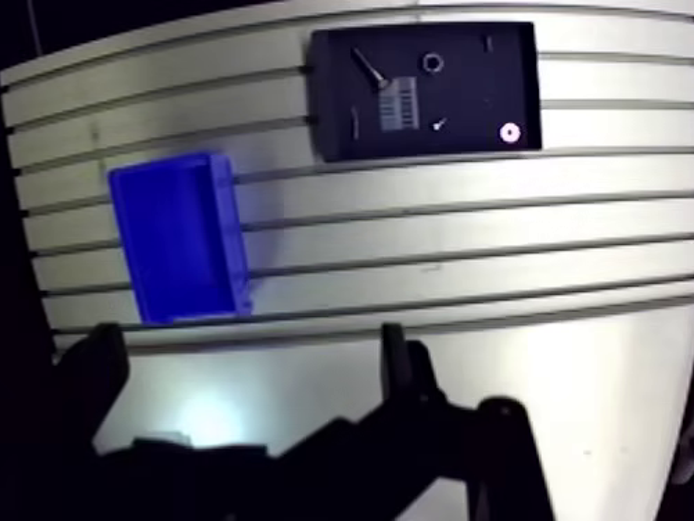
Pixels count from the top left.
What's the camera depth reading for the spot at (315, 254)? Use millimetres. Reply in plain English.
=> 543 millimetres from the camera.
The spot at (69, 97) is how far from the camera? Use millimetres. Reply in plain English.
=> 502 millimetres or so.
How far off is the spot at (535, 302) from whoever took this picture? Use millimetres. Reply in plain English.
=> Around 552 millimetres.
